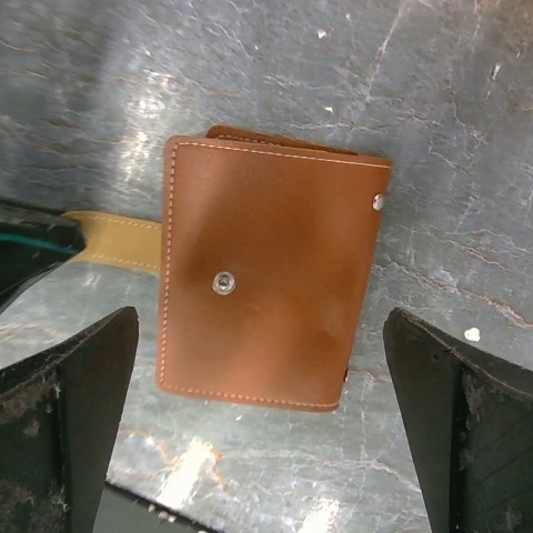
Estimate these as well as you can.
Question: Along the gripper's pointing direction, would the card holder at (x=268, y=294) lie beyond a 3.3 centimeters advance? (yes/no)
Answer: no

